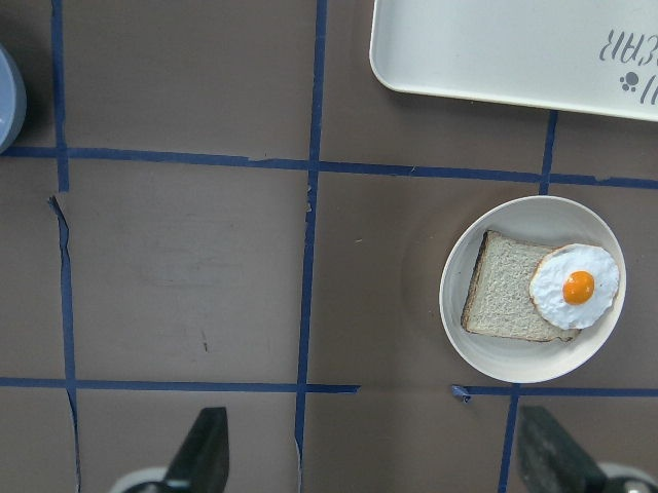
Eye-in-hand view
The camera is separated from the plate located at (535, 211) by 19.1 inches.
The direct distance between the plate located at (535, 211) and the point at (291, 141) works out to 10.1 inches.
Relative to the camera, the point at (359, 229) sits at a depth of 19.3 inches.
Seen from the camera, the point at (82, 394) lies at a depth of 19.7 inches.
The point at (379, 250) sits 19.5 inches from the camera.
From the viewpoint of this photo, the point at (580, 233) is 19.5 inches away.
